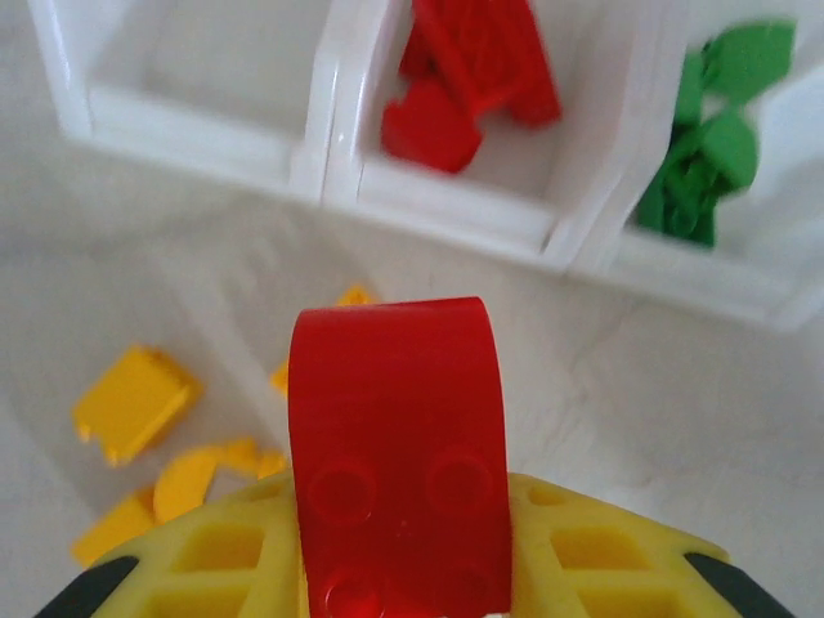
Across the image, toward the block at (130,520), which way does the red lego at (395,408) need to go? Left or right? Left.
In terms of distance from the camera, is the red lego at (395,408) closer or farther than the block at (130,520)? Closer.
Image-space vertical direction needed to move the block at (130,520) onto the red lego at (395,408): up or down? Up.
